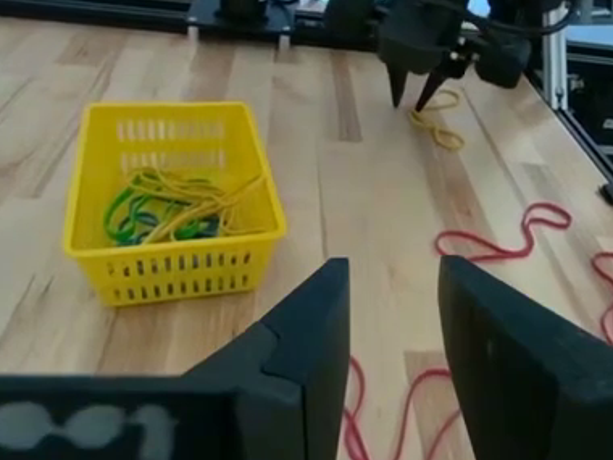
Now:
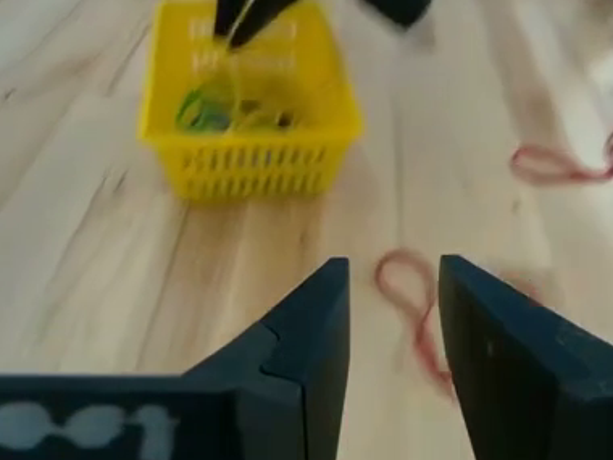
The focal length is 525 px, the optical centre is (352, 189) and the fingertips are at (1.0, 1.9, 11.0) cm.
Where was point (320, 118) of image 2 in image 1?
[248, 216]
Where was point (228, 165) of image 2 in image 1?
[155, 271]
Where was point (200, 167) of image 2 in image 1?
[127, 274]
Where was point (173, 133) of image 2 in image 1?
[99, 242]
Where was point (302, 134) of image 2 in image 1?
[230, 236]
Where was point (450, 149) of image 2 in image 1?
[376, 236]
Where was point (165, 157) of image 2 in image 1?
[91, 265]
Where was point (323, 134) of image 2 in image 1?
[248, 237]
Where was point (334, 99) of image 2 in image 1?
[260, 198]
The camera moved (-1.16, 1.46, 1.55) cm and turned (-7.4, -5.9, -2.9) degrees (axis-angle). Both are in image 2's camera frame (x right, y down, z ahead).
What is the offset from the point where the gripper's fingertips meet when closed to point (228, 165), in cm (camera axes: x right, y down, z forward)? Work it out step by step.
In image 1: (155, 271)
Lens distortion: small
With the camera's turn undone = (155, 271) rotated by (7.4, 5.9, 2.9) degrees = (214, 193)
Shift in y = 193 - 165 = 28 px
Pixels from centre = 193 - 189 = 4 px
Depth = (focal length · move down - pixels from centre · move ahead) / shift = (525 · 1.46 - 4 · 1.55) / 28 = (766.5 - 6.2) / 28 = 760.3 / 28 = 27.2 cm
Right of the camera = (x - centre x) · depth / focal length = (228 - 352) · 27.2 / 525 = -6.4 cm
Down from the camera = (y - centre y) · depth / focal length = (165 - 189) · 27.2 / 525 = -1.2 cm
From the fingertips = (right, down, depth) - fingertips = (-6.4, -1.2, 27.2) - (1.0, 1.9, 11.0) = (-7.4, -3.1, 16.2) cm
Would closing now pinch that exact spot? no
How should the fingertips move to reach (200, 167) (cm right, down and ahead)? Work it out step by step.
In image 1: (127, 274)
Lens distortion: small
With the camera's turn undone = (127, 274) rotated by (7.4, 5.9, 2.9) degrees = (188, 194)
Shift in y = 194 - 167 = 27 px
Pixels from centre = 194 - 189 = 5 px
Depth = (focal length · move down - pixels from centre · move ahead) / shift = (525 · 1.46 - 5 · 1.55) / 27 = (766.5 - 7.75) / 27 = 758.75 / 27 = 28.1 cm
Right of the camera = (x - centre x) · depth / focal length = (200 - 352) · 28.1 / 525 = -8.1 cm
Down from the camera = (y - centre y) · depth / focal length = (167 - 189) · 28.1 / 525 = -1.2 cm
From the fingertips = (right, down, depth) - fingertips = (-8.1, -1.2, 28.1) - (1.0, 1.9, 11.0) = (-9.1, -3.1, 17.1) cm
Would closing now pinch that exact spot? no
